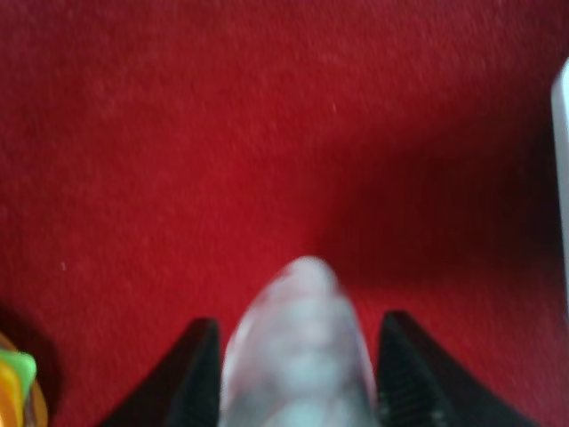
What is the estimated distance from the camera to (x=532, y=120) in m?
0.18

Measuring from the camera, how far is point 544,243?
175 millimetres

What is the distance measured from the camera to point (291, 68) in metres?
0.19

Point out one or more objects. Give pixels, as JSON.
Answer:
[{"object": "bottle", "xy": [298, 357]}]

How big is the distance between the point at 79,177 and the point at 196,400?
13.7 cm

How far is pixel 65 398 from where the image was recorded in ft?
0.66

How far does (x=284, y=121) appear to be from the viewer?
188 mm

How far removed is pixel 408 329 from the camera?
0.11 meters

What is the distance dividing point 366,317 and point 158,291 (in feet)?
0.24

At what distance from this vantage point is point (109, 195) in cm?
19.8

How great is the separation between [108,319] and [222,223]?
56 millimetres

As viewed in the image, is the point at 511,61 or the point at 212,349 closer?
the point at 212,349

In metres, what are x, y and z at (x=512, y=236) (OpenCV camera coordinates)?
(0.072, 0.006, 0.176)

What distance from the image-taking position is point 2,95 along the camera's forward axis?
0.676ft

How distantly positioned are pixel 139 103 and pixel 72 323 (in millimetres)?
84

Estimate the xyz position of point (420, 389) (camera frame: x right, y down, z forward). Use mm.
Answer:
(22, 29, 92)
